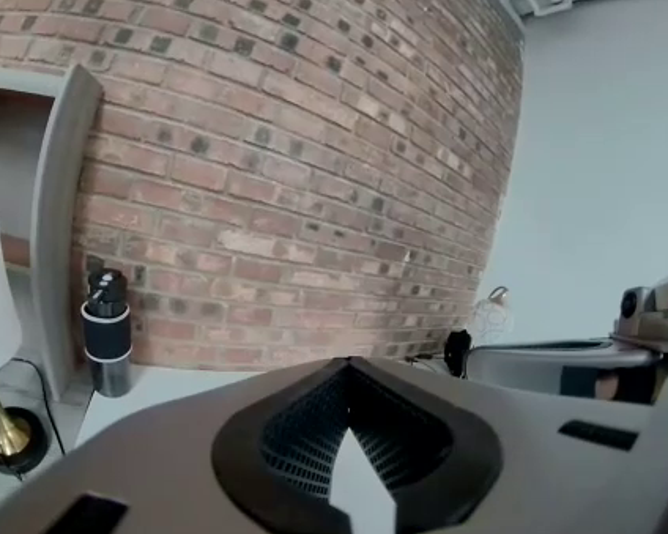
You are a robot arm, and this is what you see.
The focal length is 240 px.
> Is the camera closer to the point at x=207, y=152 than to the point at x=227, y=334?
Yes.
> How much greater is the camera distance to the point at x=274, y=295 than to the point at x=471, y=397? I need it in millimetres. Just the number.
506
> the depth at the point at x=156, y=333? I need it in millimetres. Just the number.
467
